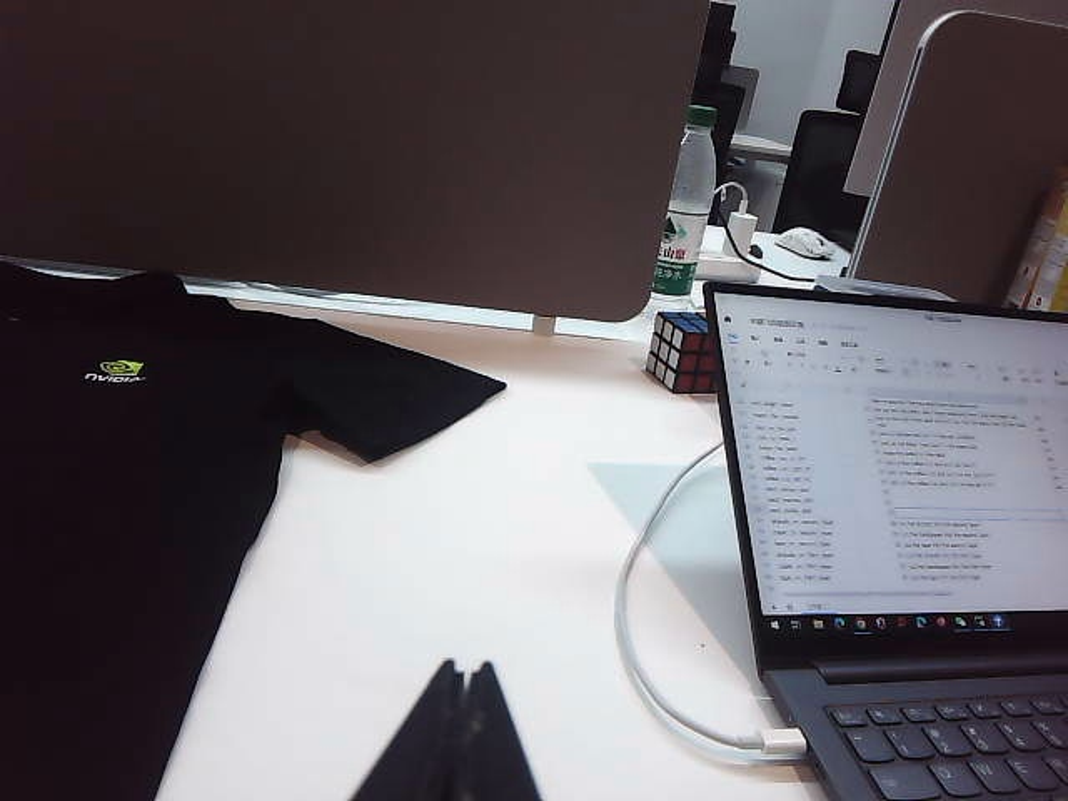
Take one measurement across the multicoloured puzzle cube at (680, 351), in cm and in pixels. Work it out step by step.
Actual size ≈ 7.5 cm
Endpoints: (680, 311), (680, 392)
Size in pixels = 392 - 311 = 81 px
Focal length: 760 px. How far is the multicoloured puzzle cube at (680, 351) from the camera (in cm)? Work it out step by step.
Distance from the camera = focal length × actual size / size in pixels = 760 × 7.5 / 81 = 70.4 cm
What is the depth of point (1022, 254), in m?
0.770
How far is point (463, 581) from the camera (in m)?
0.405
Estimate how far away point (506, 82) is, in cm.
65.9
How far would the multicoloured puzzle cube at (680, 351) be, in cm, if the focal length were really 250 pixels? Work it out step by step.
Distance from the camera = focal length × actual size / size in pixels = 250 × 7.5 / 81 = 23.1 cm
